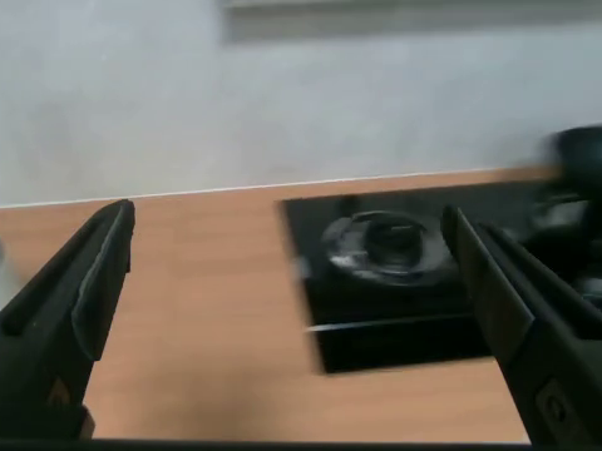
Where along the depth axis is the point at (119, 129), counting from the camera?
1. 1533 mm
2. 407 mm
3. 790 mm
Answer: 3
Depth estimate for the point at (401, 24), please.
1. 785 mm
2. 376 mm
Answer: 1
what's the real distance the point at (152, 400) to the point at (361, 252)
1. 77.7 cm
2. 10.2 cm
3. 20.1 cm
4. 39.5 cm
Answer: 4
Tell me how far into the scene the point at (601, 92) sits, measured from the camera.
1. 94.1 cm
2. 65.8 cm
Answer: 1
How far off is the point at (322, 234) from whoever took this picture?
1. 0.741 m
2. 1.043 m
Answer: 1
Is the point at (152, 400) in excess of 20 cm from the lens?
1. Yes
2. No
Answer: 1
